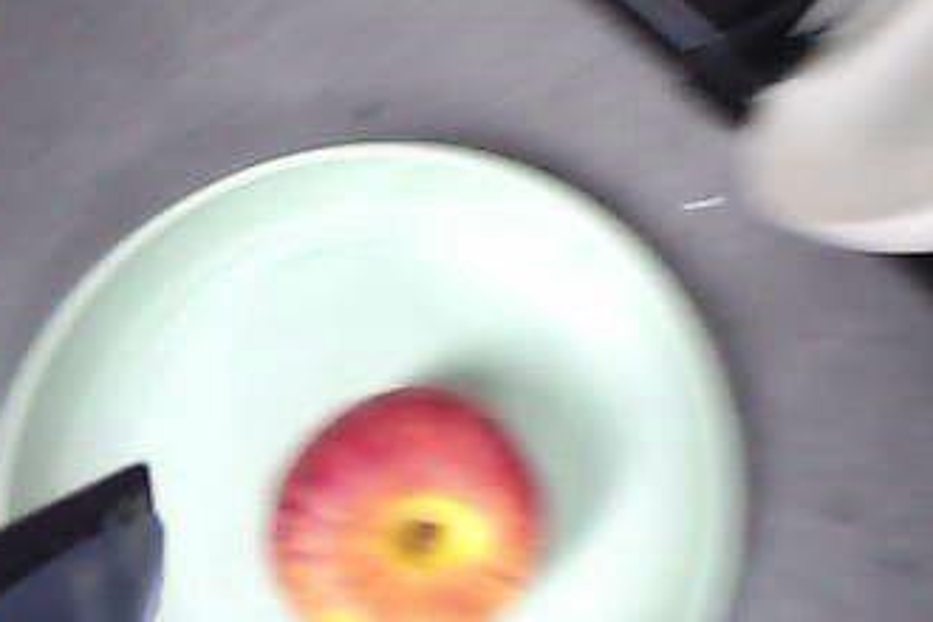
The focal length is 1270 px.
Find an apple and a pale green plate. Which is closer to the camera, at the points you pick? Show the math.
Apple: at (408, 527), depth ~ 30.9 cm
Pale green plate: at (332, 275), depth ~ 37.5 cm
Comparison: 30.9 < 37.5
Closer: apple
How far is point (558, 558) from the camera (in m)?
0.374
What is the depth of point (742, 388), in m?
0.396
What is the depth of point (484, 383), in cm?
38.2
